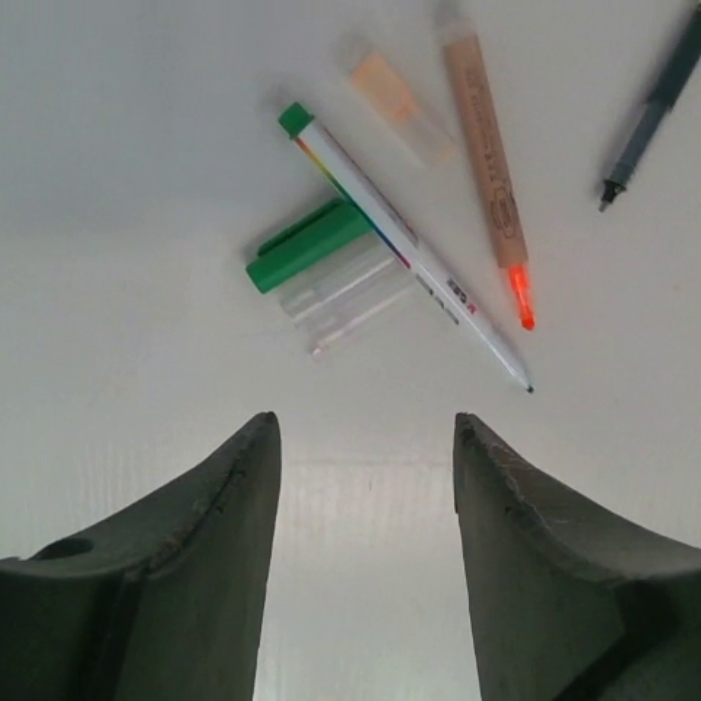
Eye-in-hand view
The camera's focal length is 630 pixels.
Distance from the claw tips to the black pen located at (694, 40) is estimated at 181 mm.
